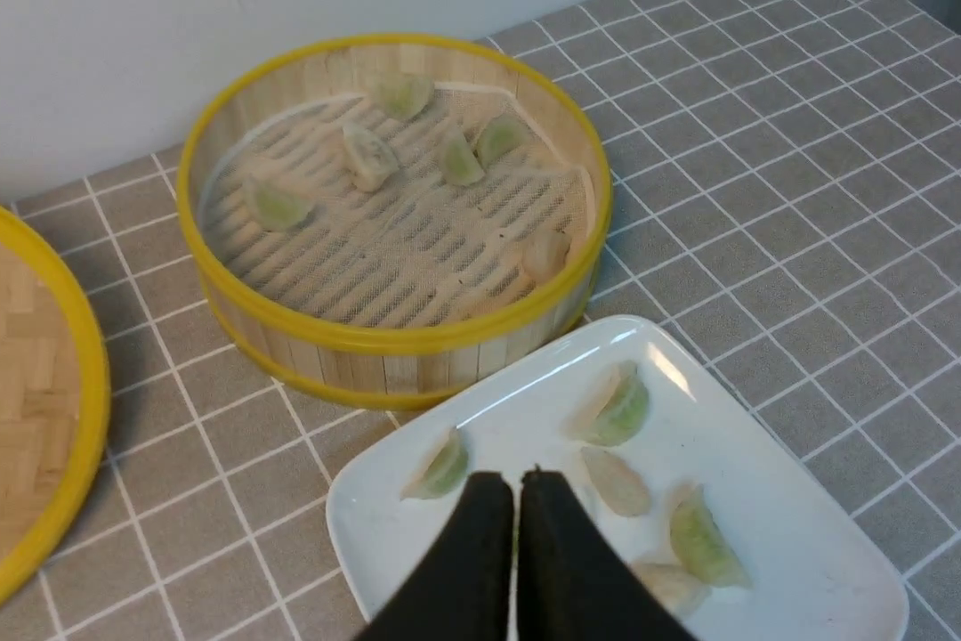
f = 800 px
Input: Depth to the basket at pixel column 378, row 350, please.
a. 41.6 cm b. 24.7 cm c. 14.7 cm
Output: a. 41.6 cm
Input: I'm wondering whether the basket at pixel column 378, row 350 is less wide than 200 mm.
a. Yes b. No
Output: b. No
